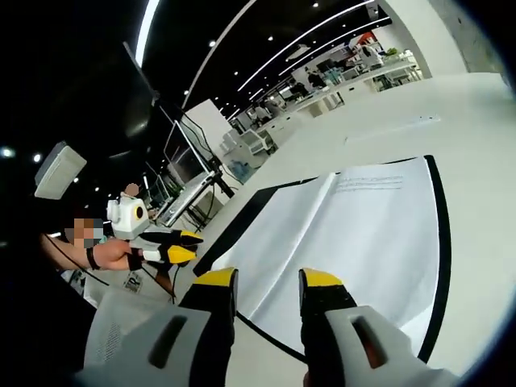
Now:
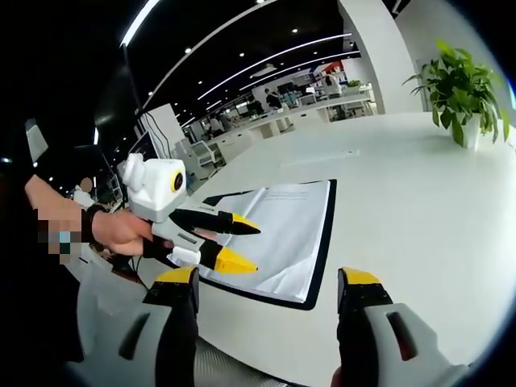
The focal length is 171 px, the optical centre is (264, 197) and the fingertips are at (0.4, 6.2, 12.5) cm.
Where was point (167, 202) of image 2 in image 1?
[134, 227]
